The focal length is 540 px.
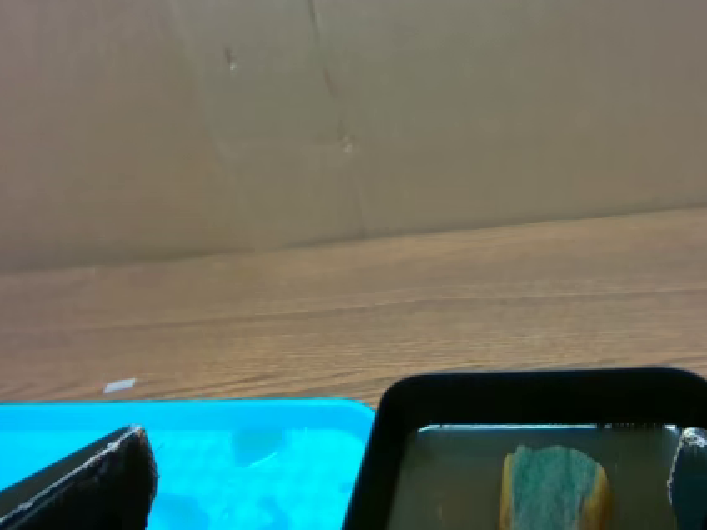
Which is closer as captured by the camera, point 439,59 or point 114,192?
point 439,59

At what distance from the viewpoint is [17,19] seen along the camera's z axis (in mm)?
625

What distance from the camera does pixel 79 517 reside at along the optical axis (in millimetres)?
80

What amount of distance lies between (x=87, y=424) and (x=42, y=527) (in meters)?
0.408

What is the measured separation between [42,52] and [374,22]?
1.251 ft

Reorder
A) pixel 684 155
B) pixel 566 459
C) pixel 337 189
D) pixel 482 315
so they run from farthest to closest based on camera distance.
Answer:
pixel 337 189 → pixel 684 155 → pixel 482 315 → pixel 566 459

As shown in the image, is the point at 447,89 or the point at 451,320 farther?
the point at 447,89

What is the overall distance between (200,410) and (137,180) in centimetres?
39.1

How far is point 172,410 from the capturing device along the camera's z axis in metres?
0.415

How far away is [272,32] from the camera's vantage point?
0.564m

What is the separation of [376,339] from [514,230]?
0.752 ft

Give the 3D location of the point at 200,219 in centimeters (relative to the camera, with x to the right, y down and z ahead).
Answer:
(-18.9, -5.8, 70.5)

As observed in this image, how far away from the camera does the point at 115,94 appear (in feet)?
2.107

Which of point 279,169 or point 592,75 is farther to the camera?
point 279,169

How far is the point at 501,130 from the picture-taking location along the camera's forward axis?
0.558 m

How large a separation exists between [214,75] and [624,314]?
0.480 m

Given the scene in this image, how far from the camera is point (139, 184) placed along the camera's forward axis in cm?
69.9

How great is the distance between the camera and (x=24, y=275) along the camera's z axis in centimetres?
79.4

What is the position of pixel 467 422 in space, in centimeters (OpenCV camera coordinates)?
(7.3, 10.0, 33.8)

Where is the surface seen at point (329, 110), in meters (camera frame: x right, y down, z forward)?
(-0.024, -0.168, 0.592)

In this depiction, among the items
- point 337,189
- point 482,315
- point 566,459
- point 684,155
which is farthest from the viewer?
point 337,189

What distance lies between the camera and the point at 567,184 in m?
0.569

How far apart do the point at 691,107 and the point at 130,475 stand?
58.4 centimetres
